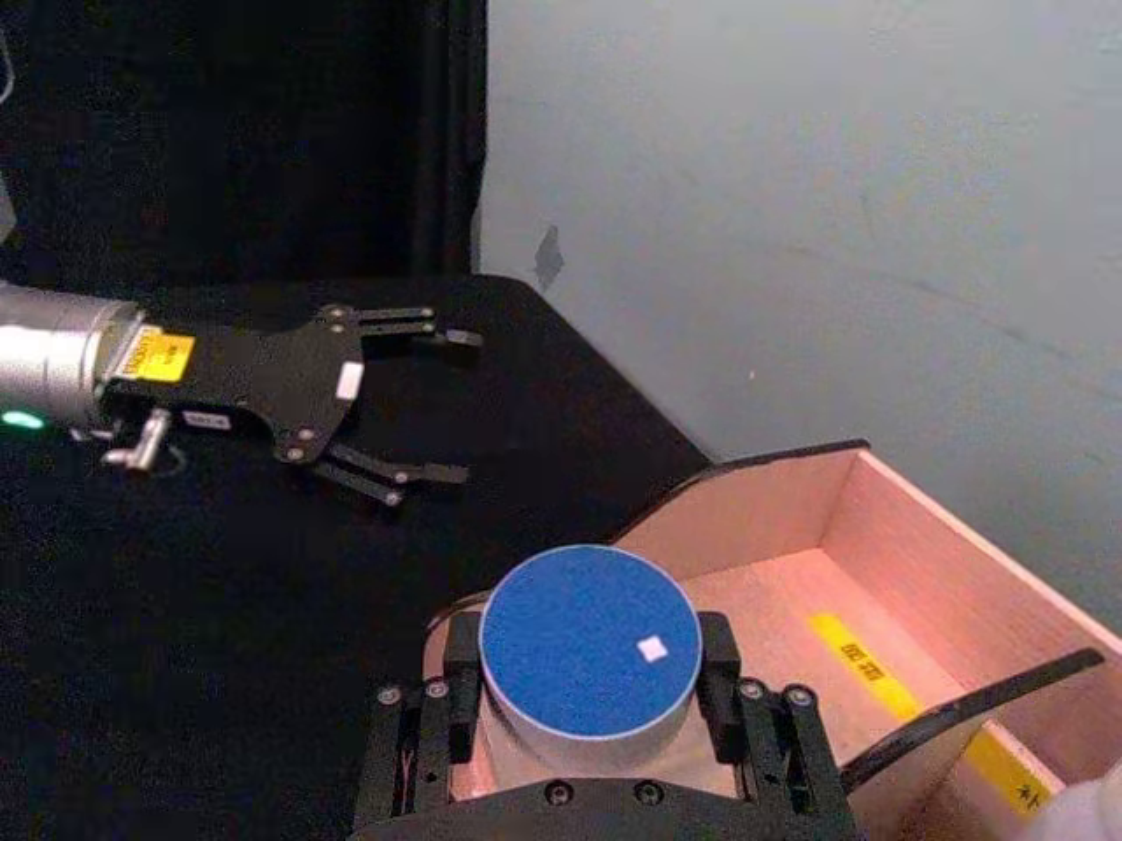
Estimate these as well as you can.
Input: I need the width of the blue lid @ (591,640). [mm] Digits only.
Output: 46
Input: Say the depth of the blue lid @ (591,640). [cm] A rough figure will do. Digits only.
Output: 14
